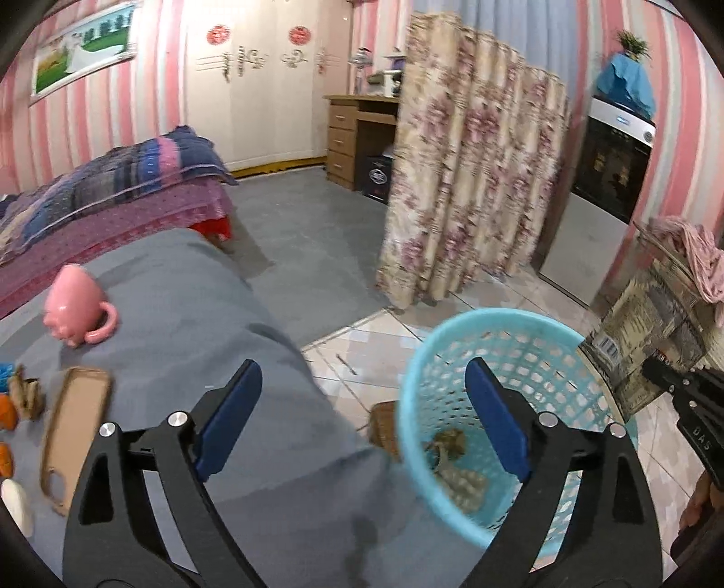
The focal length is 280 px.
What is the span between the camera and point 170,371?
18.8 centimetres

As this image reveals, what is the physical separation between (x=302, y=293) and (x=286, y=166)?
1.905 meters

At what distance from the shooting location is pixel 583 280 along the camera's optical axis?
3.573 feet

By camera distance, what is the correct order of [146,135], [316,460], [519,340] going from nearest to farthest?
[316,460] < [519,340] < [146,135]

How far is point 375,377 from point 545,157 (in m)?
1.013

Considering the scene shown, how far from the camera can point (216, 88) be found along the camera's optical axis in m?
1.636

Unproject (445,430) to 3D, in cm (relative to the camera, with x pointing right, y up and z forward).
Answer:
(12.7, -21.5, 37.0)

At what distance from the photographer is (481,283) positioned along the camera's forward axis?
1.199 metres

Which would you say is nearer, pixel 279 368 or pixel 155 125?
pixel 279 368

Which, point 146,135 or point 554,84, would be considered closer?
point 554,84

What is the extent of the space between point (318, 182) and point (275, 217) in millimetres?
743

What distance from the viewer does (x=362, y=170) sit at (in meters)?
1.936

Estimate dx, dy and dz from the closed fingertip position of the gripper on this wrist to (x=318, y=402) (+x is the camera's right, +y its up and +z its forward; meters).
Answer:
(-0.034, -0.055, 0.074)

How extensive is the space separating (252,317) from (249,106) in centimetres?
245.9

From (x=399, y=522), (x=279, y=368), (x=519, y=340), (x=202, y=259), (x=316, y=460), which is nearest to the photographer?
(x=399, y=522)

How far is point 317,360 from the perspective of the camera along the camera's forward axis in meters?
0.825

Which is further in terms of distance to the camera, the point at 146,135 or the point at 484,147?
the point at 146,135

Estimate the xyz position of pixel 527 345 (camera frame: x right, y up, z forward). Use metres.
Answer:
(0.195, -0.068, 0.283)

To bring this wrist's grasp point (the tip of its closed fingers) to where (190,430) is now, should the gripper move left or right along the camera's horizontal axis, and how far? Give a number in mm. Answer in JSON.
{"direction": "left", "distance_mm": 50}

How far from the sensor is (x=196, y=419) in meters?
0.068

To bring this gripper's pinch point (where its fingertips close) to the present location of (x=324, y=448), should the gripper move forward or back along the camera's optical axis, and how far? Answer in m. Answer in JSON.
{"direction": "forward", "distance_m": 0.035}

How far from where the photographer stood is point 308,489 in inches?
5.50

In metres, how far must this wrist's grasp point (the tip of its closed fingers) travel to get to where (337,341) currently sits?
0.778

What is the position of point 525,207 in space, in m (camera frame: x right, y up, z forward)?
(0.666, 0.327, 0.964)

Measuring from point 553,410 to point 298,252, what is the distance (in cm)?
121.4

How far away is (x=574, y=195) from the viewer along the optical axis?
980mm

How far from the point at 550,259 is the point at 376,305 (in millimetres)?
958
